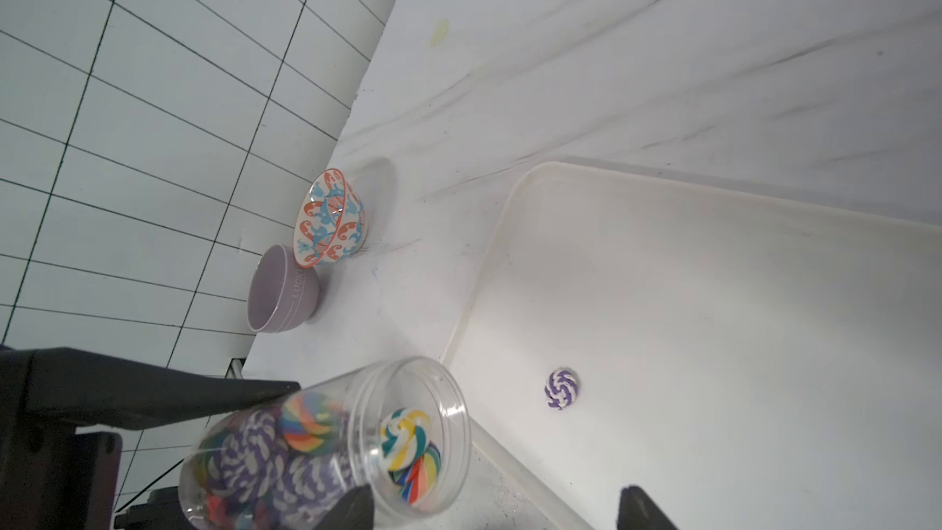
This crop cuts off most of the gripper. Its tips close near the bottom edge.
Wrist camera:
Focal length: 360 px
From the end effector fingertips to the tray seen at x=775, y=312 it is 19.0 centimeters.
